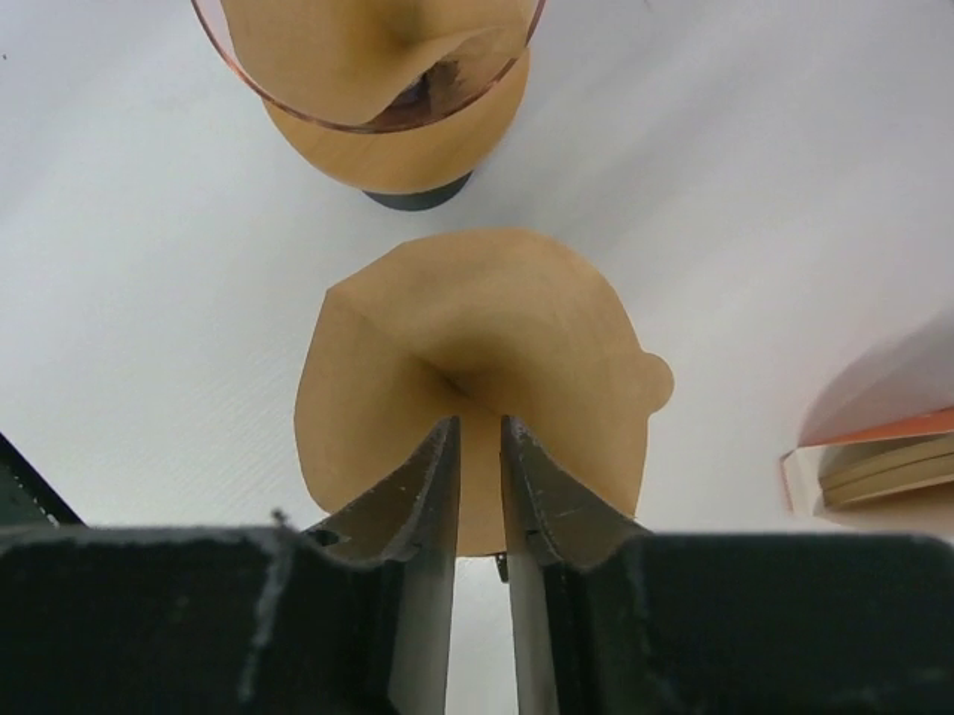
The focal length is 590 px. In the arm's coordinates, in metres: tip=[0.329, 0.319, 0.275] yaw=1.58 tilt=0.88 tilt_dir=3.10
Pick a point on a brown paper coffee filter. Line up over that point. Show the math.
Brown paper coffee filter: pixel (488, 323)
Spot straight below the gripper: (460, 381)
Offset right in the image ≈ 0.005 m
Offset up in the image ≈ 0.029 m
Image right, in the arm's axes = (cos(yaw), sin(yaw)) = (cos(1.58), sin(1.58)) = (-0.009, 1.000)
Image up, in the arm's axes = (-sin(yaw), cos(yaw)) = (-1.000, -0.009)
Move = offset right × image right + offset up × image up = 0.005 × (-0.009, 1.000) + 0.029 × (-1.000, -0.009) = (-0.029, 0.005) m
Goal = tip + move = (0.329, 0.319) + (-0.029, 0.005) = (0.300, 0.324) m
Distance to move = √((-0.029)² + 0.005²) = 0.029 m
Lined up already (within 0.02 m)? 0.029 ≥ 0.02, so no
